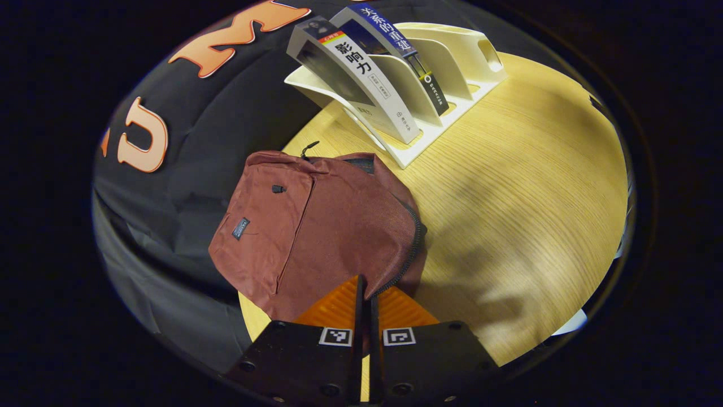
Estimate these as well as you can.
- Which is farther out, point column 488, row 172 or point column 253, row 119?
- Point column 253, row 119.
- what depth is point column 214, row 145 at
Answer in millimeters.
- 361 mm.
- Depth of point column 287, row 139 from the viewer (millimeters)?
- 486 mm.
